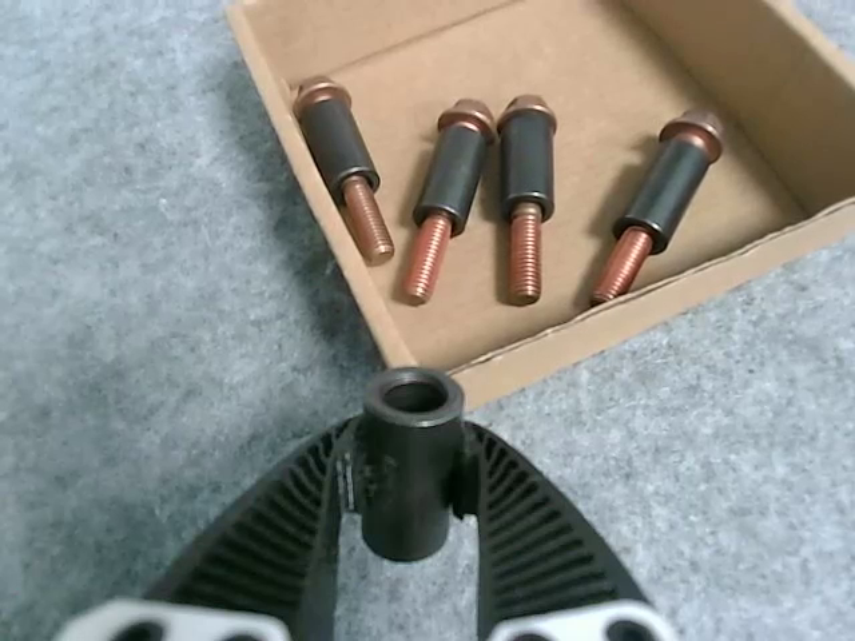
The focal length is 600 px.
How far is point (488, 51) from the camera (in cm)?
22.9
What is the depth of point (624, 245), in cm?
17.5
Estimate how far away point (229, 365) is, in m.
0.181
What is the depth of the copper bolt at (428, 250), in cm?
18.4
